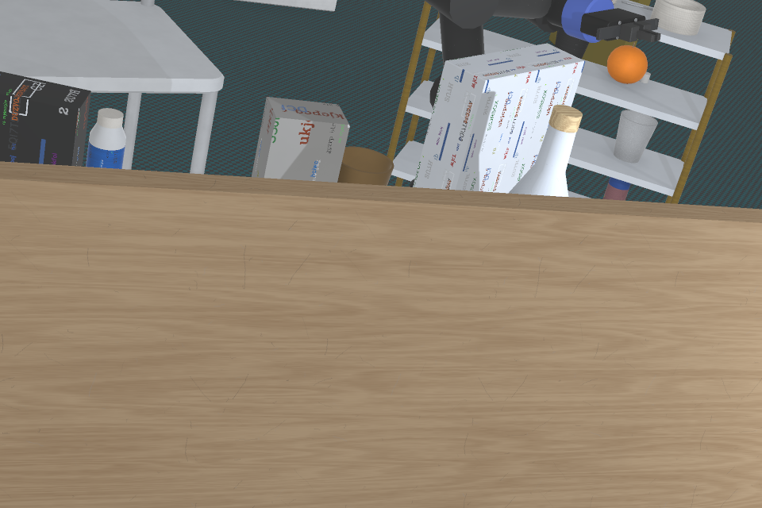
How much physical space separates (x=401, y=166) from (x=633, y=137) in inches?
18.83

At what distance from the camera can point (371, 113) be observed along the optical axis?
365.8cm

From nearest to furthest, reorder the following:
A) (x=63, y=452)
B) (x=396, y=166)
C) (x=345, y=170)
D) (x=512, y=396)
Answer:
(x=63, y=452), (x=512, y=396), (x=345, y=170), (x=396, y=166)

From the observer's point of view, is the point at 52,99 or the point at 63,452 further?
the point at 52,99

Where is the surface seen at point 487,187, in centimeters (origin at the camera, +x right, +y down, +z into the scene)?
(11.9, -7.4, 139.5)

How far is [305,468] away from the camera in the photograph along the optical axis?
79.6 centimetres

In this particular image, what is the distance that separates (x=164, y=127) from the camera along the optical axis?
3.254 meters

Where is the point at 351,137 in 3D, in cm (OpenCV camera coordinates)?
(-8.2, -32.2, 346.5)

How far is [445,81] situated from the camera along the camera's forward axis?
132.2cm

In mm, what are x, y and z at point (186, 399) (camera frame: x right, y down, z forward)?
(-115, 86, 739)

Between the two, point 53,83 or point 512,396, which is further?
point 53,83

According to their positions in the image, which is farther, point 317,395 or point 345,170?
point 345,170

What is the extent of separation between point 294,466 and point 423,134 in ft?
9.371

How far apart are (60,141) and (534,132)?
20.75 inches

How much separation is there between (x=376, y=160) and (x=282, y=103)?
151mm

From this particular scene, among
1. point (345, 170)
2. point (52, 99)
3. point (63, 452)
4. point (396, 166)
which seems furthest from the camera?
point (396, 166)

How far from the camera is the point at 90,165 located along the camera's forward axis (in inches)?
59.64

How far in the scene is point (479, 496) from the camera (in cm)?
85.6

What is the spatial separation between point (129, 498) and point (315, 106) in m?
0.779

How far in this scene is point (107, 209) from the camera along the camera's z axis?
0.660 metres

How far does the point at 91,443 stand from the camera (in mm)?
735

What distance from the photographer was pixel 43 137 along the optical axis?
4.503 ft

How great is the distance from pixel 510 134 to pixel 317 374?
0.676 metres
